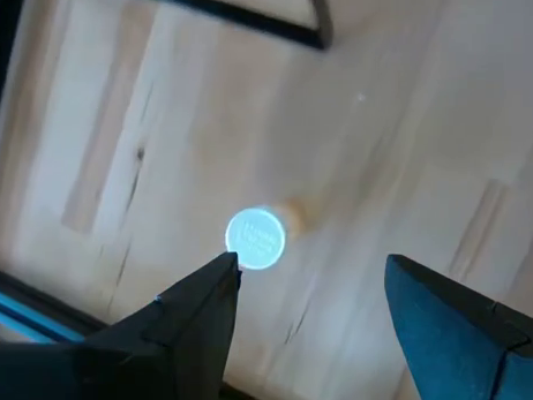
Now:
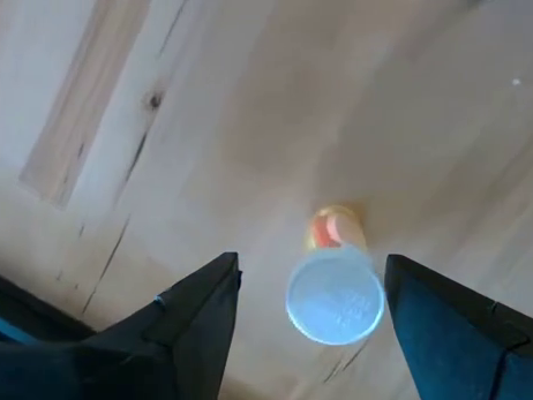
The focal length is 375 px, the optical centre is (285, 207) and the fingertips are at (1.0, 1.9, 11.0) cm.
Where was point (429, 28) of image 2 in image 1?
[299, 74]
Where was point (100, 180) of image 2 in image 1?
[111, 213]
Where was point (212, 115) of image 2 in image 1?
[178, 156]
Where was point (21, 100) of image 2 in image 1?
[60, 168]
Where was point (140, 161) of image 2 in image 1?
[135, 195]
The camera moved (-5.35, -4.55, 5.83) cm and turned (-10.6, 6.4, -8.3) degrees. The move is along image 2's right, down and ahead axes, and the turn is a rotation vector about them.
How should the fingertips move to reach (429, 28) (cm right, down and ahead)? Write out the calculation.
Same point in image 1: (299, 74)
Lens distortion: small
Corrected for the turn = (299, 74) rotated by (10.6, -6.4, 8.3) degrees = (283, -10)
Parallax in x = 283 - 429 = -146 px
Pixels from centre = 283 - 285 = -2 px
Depth = (focal length * move right - pixels from centre * move ahead) / parallax = (375 * (-5.35) - (-2) * 5.83) / (-146) = (-2006.25 - (-11.66)) / (-146) = -1994.59 / (-146) = 13.7 cm
Right of the camera = (x - centre x) * depth / focal length = (429 - 285) * 13.7 / 375 = 5.3 cm
Down from the camera = (y - centre y) * depth / focal length = (28 - 207) * 13.7 / 375 = -6.5 cm
From the fingertips = (right, down, depth) - fingertips = (5.3, -6.5, 13.7) - (1.0, 1.9, 11.0) = (4.3, -8.4, 2.7) cm
Is that point where the fingertips would close? no
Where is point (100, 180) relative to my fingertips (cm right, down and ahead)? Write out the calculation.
Same point in image 1: (111, 213)
Lens distortion: small
Corrected for the turn = (111, 213) rotated by (10.6, -6.4, 8.3) degrees = (59, 111)
Parallax in y = 111 - 180 = -69 px
Pixels from centre = 111 - 207 = -96 px
Depth = (focal length * move down - pixels from centre * move ahead) / parallax = (375 * (-4.55) - (-96) * 5.83) / (-69) = (-1706.25 - (-559.68)) / (-69) = -1146.57 / (-69) = 16.6 cm
Right of the camera = (x - centre x) * depth / focal length = (100 - 285) * 16.6 / 375 = -8.2 cm
Down from the camera = (y - centre y) * depth / focal length = (180 - 207) * 16.6 / 375 = -1.2 cm
From the fingertips = (right, down, depth) - fingertips = (-8.2, -1.2, 16.6) - (1.0, 1.9, 11.0) = (-9.2, -3.1, 5.6) cm
Is that point where the fingertips would close? no
